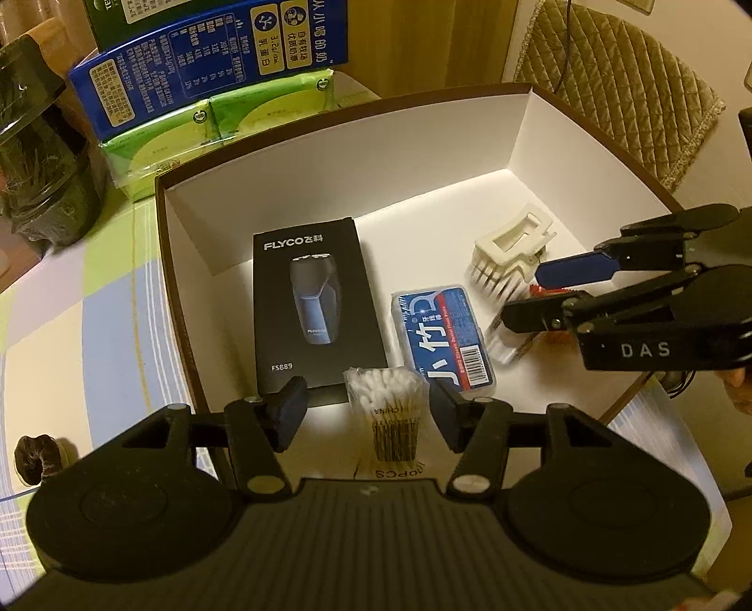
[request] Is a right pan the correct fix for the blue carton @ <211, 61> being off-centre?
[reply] no
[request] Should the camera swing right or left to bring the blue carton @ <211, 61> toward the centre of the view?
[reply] left
